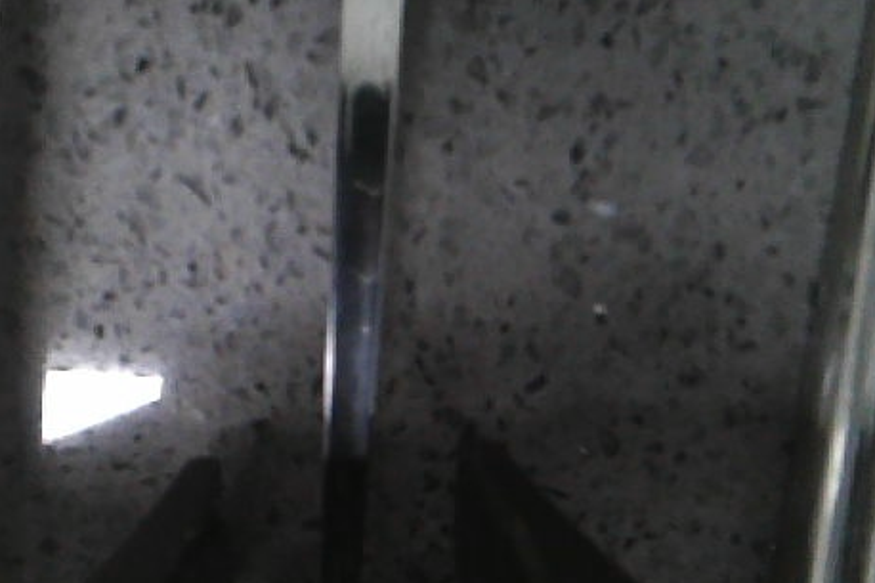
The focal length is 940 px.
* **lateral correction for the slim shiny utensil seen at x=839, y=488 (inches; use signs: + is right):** 2.5
